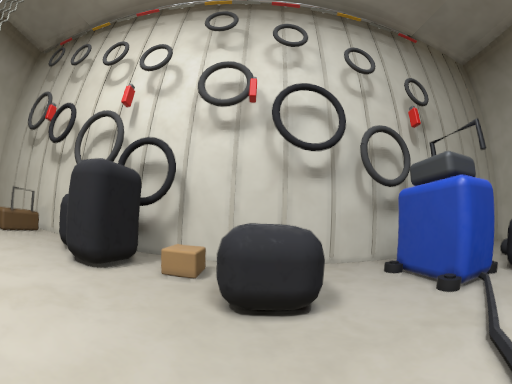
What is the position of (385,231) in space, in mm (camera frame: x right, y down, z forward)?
(996, 304, 1393)

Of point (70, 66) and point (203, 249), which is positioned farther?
point (70, 66)

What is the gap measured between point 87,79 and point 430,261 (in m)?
3.170

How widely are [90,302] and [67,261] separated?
533 mm

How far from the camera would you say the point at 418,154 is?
1.488m

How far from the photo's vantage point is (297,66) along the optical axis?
5.100 ft

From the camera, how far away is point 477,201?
0.564m

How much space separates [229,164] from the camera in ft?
4.681

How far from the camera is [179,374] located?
260 millimetres

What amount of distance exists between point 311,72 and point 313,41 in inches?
17.13

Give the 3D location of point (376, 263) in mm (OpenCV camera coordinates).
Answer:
(849, 504, 1260)

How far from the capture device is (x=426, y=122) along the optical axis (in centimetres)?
154.0

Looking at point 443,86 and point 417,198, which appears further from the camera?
point 443,86

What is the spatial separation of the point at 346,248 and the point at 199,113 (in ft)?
4.796

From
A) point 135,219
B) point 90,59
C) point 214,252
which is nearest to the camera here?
point 135,219

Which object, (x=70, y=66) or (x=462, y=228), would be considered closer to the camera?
(x=462, y=228)

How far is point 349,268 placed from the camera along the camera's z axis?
117.7 centimetres

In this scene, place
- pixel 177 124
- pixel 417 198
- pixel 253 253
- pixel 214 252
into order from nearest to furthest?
1. pixel 253 253
2. pixel 417 198
3. pixel 214 252
4. pixel 177 124

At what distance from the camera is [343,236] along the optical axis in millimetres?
1382

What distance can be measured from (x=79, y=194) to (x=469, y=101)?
13.522 ft

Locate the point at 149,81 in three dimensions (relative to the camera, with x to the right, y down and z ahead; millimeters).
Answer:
(-932, -967, 1509)

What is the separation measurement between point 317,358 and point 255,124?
1.418m

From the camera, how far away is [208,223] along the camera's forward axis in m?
1.372
